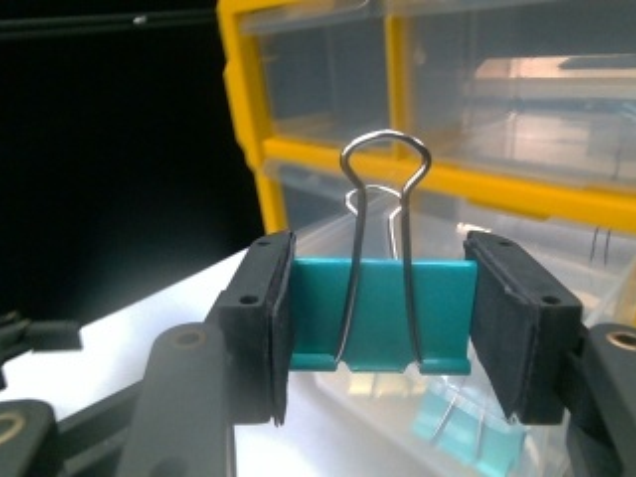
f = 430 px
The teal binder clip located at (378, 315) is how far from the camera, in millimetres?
About 90 millimetres.
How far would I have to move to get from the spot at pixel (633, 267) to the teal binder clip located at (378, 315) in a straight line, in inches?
About 4.5 inches.
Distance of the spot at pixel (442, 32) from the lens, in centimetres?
Somewhere near 19.2 centimetres.
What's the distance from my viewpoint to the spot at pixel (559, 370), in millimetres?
Maybe 69 millimetres.
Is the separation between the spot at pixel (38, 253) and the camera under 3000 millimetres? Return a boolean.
True
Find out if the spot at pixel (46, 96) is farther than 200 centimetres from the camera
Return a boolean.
False
